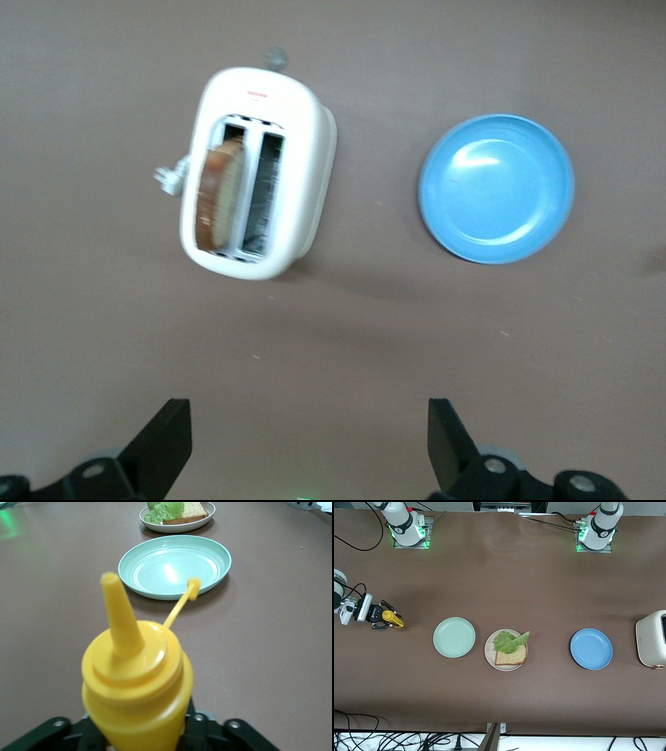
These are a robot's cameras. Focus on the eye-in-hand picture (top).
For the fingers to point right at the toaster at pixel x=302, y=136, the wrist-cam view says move up.
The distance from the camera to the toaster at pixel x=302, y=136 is 40.9 cm.
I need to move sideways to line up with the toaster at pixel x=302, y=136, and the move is 2.5 cm to the left.
